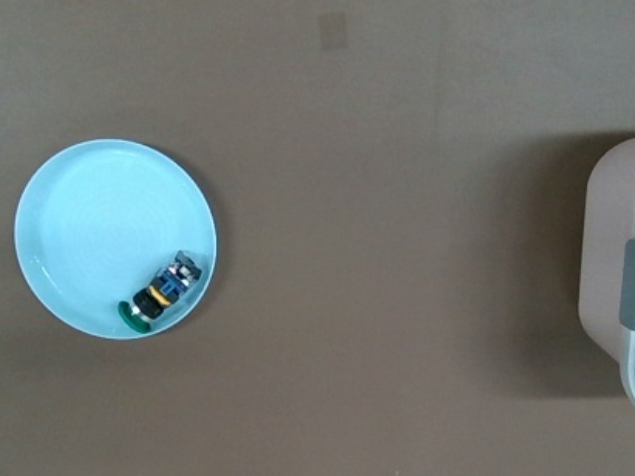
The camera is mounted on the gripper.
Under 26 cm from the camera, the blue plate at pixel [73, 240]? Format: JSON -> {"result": false}
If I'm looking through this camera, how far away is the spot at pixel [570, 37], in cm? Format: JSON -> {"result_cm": 54.8}
